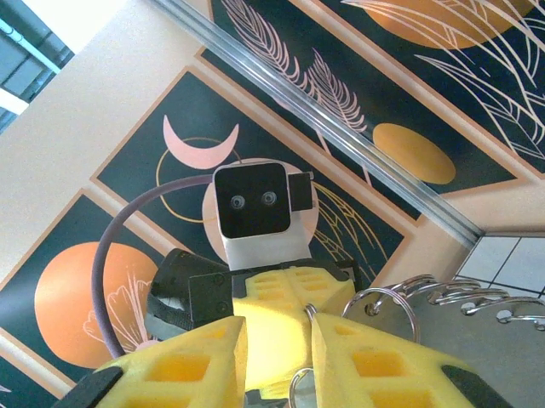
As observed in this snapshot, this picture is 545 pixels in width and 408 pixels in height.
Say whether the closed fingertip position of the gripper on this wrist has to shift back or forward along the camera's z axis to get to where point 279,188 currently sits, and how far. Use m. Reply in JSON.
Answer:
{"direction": "forward", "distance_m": 0.104}

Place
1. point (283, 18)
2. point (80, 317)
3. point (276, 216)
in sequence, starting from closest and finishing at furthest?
point (276, 216), point (283, 18), point (80, 317)

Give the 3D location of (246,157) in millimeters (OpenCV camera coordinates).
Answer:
(-56, -110, 740)

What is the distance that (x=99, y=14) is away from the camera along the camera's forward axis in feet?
4.736

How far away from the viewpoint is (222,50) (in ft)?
2.403

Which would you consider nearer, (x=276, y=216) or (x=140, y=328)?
(x=276, y=216)

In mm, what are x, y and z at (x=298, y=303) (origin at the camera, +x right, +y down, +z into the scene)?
(10, 35, 122)

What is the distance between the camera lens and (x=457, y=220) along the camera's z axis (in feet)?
2.414

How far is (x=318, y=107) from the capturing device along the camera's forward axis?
0.727m

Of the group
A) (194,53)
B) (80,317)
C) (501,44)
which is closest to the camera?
(501,44)

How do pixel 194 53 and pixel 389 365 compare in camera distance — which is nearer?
pixel 389 365

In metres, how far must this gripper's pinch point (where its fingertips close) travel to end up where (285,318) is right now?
0.020

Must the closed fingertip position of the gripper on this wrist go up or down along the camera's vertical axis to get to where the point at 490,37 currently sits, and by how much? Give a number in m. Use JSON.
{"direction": "up", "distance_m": 0.213}

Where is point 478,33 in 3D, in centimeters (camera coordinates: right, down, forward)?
(21.8, -18.5, 35.3)

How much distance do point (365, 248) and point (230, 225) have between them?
23.56 inches

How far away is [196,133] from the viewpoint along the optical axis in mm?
735

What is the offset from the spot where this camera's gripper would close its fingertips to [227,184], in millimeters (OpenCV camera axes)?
(-27, -47, 100)

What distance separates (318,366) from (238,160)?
0.678 m

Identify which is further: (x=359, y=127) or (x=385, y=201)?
(x=385, y=201)

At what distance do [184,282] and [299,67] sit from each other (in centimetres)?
52.6

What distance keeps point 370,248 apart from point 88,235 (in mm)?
604

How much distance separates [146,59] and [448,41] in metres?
0.609

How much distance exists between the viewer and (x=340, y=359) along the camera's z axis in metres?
0.066

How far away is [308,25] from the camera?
1.710 ft

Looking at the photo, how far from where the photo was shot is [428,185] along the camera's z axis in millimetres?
718

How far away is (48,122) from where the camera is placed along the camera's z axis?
0.705 metres

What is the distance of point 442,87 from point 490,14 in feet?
0.424
